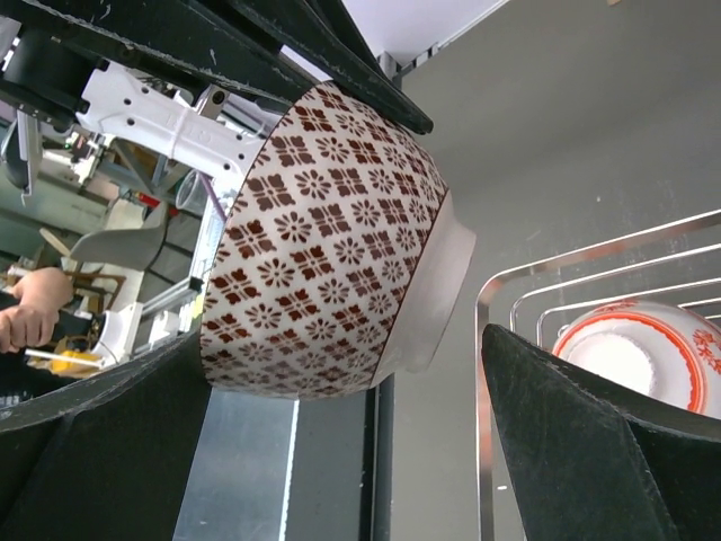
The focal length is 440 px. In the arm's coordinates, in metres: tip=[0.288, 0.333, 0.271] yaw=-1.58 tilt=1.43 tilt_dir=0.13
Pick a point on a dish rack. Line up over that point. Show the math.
Dish rack: pixel (667, 233)
Spot straight below the gripper: (599, 428)
Offset right in the picture ≈ 0.085 m
Offset up in the picture ≈ 0.075 m
Picture right, in the arm's axes = (cos(yaw), sin(yaw)) = (cos(-1.58), sin(-1.58)) = (-0.009, -1.000)
Picture up, in the arm's axes = (-sin(yaw), cos(yaw)) = (1.000, -0.009)
Move = offset right * picture right + offset up * picture up = 0.085 * (-0.009, -1.000) + 0.075 * (1.000, -0.009) = (0.074, -0.086) m
New position = tip + move = (0.288, 0.333) + (0.074, -0.086) = (0.362, 0.247) m
Length of the move = sqrt(0.074^2 + (-0.086)^2) = 0.113 m
Lined up already (within 0.02 m)? 0.113 >= 0.02, so no
